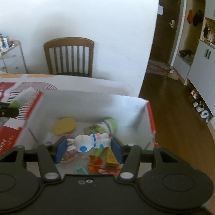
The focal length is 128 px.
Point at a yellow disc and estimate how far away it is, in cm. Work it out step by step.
Location: (63, 125)
Edge pixels: (51, 131), (76, 122)
Span in the image = sqrt((76 - 51)^2 + (131 - 122)^2) = 27 px
True span ≈ 7.4 cm
Depth = focal length * true span / span in the image = 128 * 7.4 / 27 = 35.1 cm
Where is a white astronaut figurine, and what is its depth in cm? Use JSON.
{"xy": [91, 142], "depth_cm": 14.1}
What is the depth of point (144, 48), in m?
1.010
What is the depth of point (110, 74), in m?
1.256
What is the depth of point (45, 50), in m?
1.018
